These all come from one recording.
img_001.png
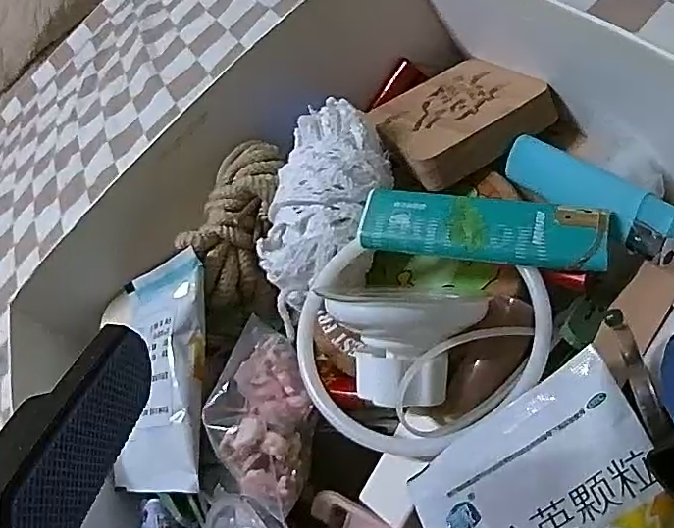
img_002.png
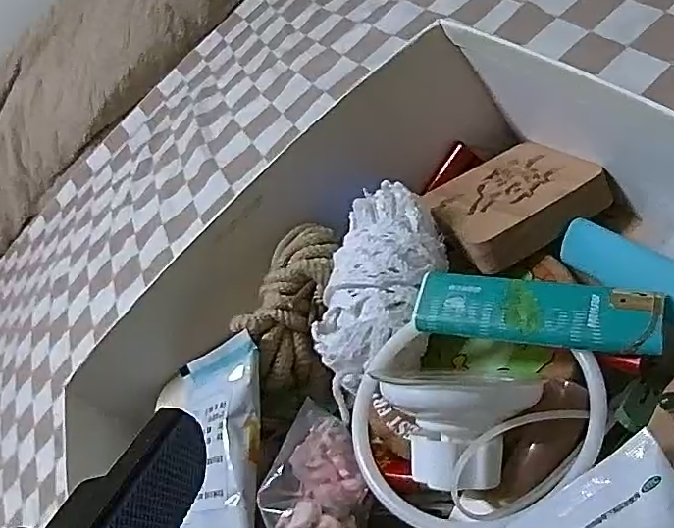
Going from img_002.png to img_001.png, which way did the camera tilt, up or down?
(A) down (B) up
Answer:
A
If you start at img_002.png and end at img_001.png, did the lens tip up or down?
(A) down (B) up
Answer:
A
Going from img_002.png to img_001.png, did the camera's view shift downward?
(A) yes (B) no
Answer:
A
